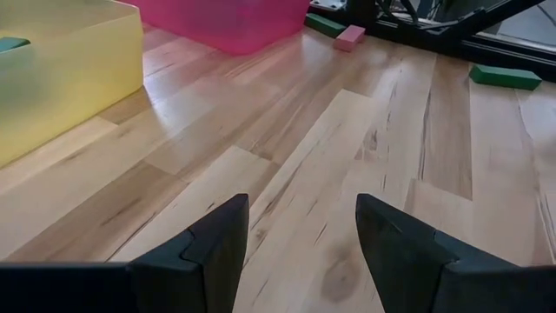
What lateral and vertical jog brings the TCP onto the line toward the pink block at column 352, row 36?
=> Right: 9.1 centimeters / up: 8.4 centimeters.
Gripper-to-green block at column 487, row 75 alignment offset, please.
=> Right: 24.9 centimeters / up: 3.5 centimeters.
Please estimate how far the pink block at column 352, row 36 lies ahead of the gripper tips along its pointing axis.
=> 33.9 centimeters.
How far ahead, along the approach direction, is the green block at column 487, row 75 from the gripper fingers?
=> 26.9 centimeters.
